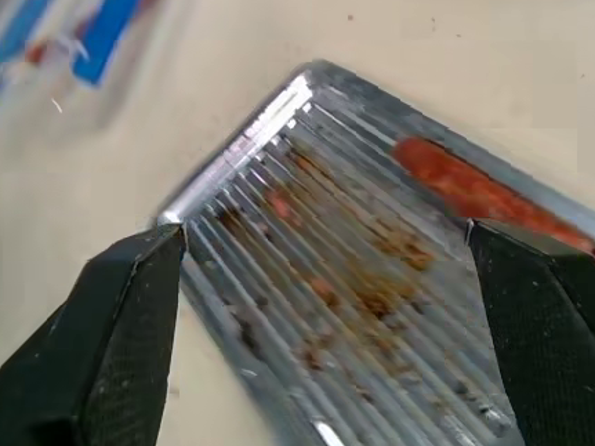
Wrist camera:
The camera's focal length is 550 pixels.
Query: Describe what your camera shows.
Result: A ribbed metal tray with a reddish sausage along one edge and greasy brown bits of food on it sits on a pale surface, with two dark gripper fingers in front and something blurry and blue at the top left.
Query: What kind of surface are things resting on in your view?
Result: They are on a plain, pale cream-coloured surface.
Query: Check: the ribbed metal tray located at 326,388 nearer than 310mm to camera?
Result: Yes.
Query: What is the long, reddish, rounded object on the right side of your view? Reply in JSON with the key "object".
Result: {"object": "sausage"}
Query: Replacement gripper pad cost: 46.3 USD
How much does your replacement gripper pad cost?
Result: 46.3 USD
